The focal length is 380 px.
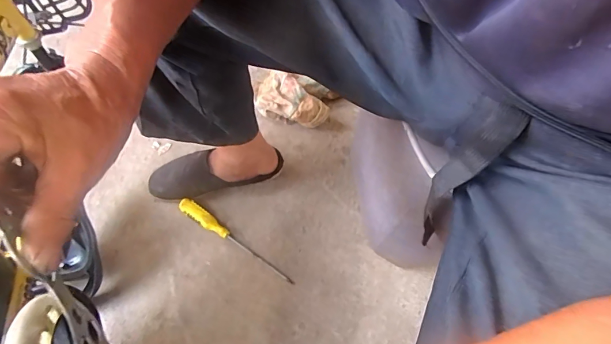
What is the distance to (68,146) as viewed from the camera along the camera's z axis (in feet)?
0.693

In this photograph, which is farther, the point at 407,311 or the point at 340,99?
the point at 340,99

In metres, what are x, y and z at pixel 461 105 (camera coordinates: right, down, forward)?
(0.130, -0.055, 0.315)

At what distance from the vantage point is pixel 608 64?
17.7cm

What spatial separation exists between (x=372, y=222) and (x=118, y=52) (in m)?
0.466

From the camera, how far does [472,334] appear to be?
246mm

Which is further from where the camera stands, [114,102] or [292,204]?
[292,204]

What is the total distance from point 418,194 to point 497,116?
0.181 meters

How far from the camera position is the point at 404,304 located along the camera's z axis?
649 millimetres

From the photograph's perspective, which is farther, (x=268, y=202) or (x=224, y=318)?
(x=268, y=202)

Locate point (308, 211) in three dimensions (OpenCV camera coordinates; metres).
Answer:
(0.006, 0.077, 0.737)

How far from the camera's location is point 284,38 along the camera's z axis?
0.371 meters

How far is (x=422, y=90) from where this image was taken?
35.1 cm

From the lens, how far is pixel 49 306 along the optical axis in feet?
0.664

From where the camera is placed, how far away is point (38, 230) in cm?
19.9

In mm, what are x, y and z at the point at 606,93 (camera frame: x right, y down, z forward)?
(145, -38, 183)

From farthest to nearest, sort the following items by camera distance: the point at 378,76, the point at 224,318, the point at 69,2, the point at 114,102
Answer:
the point at 69,2 > the point at 224,318 > the point at 378,76 > the point at 114,102

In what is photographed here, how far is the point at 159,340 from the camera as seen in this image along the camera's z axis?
612 millimetres

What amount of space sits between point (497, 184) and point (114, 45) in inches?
12.35

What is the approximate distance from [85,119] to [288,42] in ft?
0.706

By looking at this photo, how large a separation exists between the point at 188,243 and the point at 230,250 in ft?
0.254

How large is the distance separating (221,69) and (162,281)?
399 millimetres

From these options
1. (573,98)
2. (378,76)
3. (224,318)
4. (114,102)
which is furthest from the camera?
(224,318)
